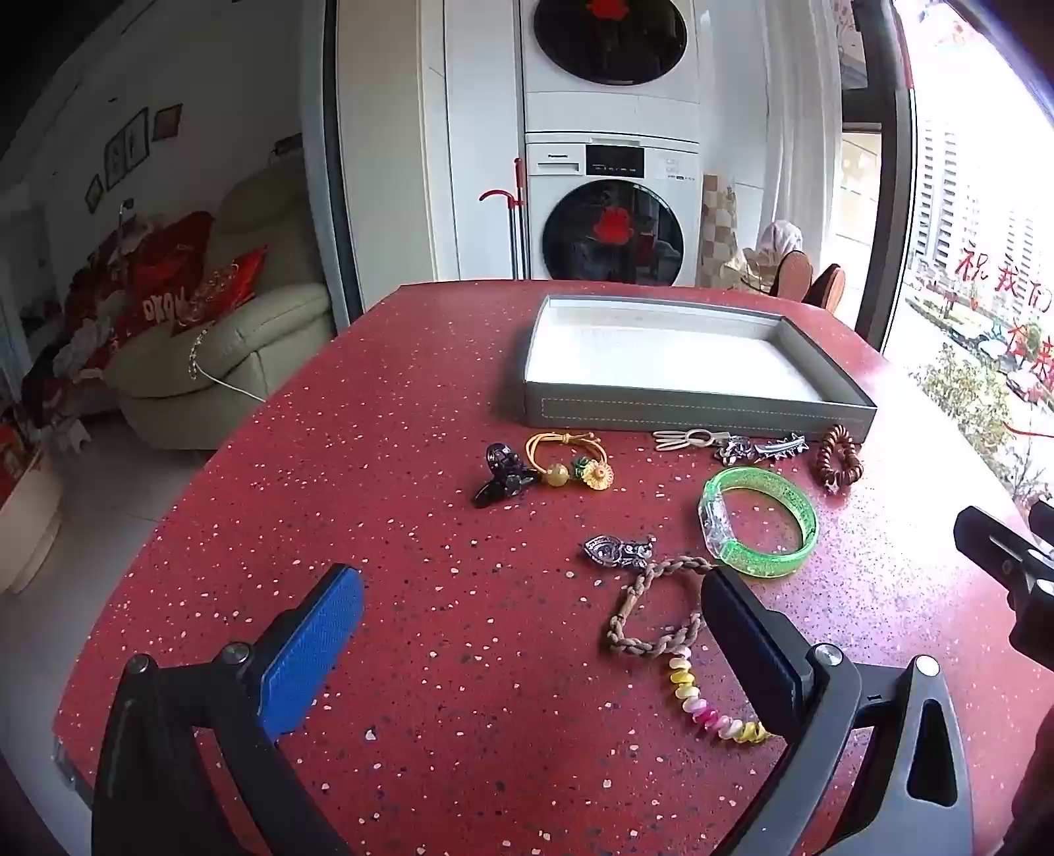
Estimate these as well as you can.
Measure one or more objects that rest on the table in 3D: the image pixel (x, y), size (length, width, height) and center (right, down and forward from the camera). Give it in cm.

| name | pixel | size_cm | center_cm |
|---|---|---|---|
| black hair claw clip | [511, 477] | [3.6, 2.0, 2.4] | [-1.2, 2.8, 23.3] |

